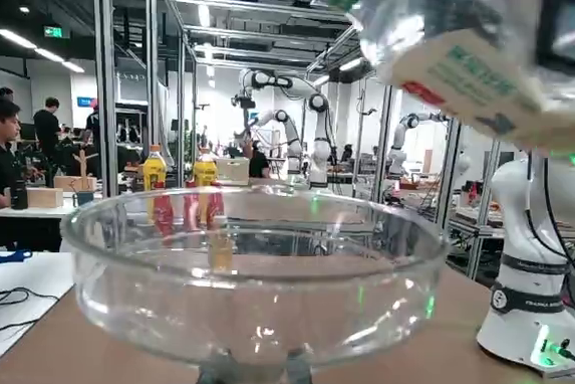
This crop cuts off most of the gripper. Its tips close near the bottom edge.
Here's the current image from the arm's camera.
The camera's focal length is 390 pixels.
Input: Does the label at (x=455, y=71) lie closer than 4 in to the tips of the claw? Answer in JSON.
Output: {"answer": false}
